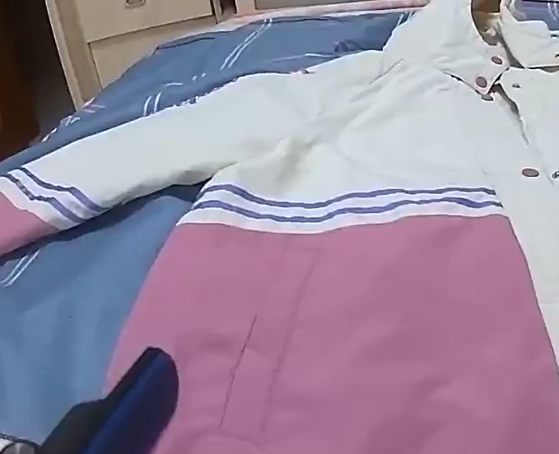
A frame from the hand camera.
Query: Report the depth value at the point at 163,364. Reply in plain English.
Result: The camera is 109mm from the point at 163,364.
Query: how far away is the point at 440,323 from the camera in this shot
Reply in plain English.
Result: Depth: 258mm.
Query: From the point at 219,235, how far is the point at 148,200? Reply in plain English.
Result: Estimated: 113mm.
Query: Could you estimate how far the point at 214,389 is from the camera? Reply in plain English.
Result: Somewhere near 254mm.
